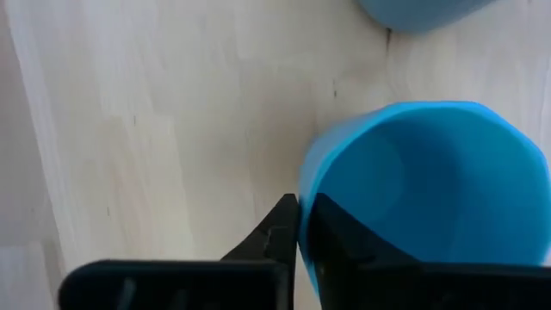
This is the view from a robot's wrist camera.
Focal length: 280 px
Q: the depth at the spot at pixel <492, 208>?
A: 12.1 cm, roughly.
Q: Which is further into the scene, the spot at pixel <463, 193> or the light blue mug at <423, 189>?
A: The light blue mug at <423, 189> sits farther back.
